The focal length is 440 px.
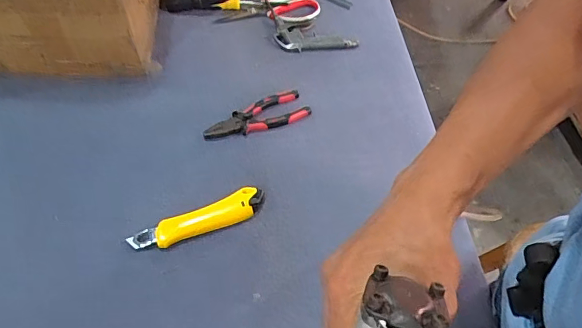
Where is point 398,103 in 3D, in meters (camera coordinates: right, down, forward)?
(0.169, -0.095, 0.685)

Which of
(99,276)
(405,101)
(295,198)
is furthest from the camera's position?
(405,101)

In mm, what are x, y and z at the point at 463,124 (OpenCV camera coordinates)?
(121, -28, 305)

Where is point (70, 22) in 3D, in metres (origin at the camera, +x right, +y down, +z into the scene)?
(-0.290, -0.185, 0.571)

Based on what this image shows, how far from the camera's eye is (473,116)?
304mm

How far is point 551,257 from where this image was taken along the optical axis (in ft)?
1.248

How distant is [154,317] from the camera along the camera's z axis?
1.535ft

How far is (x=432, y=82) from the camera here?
5.889 feet

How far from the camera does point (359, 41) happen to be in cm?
74.0

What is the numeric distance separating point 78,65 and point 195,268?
360 mm

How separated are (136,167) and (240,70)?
0.748 feet

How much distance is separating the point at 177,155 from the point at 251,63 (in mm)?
205

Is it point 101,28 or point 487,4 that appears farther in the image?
point 487,4

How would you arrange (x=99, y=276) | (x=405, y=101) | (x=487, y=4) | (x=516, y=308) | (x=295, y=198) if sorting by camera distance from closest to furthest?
(x=516, y=308), (x=99, y=276), (x=295, y=198), (x=405, y=101), (x=487, y=4)

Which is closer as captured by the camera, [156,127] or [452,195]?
[452,195]

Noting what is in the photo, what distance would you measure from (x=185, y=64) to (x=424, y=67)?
4.530 feet

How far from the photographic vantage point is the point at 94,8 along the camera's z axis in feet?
1.817

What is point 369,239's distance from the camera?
0.916 ft

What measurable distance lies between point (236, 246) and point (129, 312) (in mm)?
135

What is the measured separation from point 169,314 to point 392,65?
51.3 cm

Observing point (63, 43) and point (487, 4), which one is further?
point (487, 4)

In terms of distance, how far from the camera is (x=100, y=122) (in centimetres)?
61.0

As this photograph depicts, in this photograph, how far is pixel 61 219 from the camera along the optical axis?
531 mm
